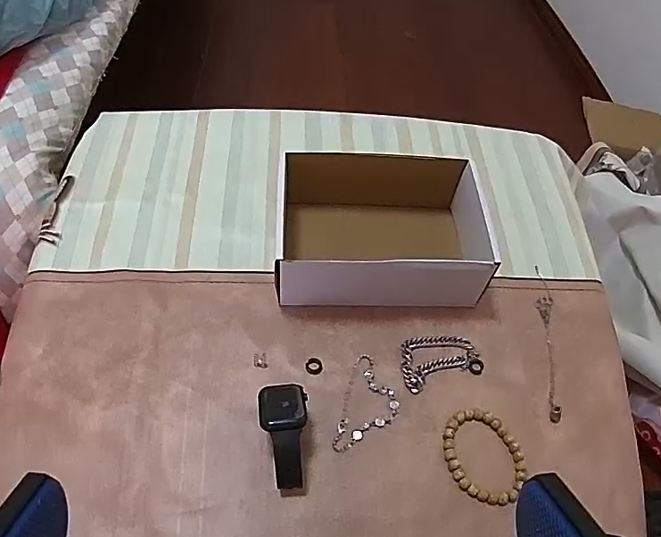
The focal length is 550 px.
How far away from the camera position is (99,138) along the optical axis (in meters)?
0.585

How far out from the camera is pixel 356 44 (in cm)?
148.5

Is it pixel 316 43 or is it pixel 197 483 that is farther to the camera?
pixel 316 43

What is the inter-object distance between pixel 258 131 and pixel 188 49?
0.992m

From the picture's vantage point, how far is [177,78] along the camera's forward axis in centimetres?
134.3

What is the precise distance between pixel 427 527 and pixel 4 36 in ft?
2.359

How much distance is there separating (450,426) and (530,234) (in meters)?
0.236

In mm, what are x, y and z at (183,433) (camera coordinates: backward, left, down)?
(-407, 115, 130)

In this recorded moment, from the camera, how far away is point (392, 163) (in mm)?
504

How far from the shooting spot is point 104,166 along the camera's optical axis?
1.843ft

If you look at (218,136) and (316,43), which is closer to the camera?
(218,136)

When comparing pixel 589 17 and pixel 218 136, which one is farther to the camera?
pixel 589 17

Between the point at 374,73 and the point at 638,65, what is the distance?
71.1cm

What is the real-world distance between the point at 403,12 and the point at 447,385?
1507mm

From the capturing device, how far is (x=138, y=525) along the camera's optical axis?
36.1 centimetres

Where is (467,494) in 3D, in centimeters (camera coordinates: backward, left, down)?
(-39.6, -11.1, 17.5)

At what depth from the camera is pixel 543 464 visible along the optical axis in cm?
41.3

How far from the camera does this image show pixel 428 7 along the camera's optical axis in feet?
5.451

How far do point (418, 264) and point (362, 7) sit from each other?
145.0 cm

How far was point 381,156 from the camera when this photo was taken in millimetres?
498

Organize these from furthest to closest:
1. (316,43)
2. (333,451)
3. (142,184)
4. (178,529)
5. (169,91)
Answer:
(316,43), (169,91), (142,184), (333,451), (178,529)

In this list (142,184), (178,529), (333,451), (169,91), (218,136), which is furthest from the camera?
(169,91)

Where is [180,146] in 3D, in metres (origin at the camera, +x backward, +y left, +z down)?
(-0.583, 0.164, -0.137)
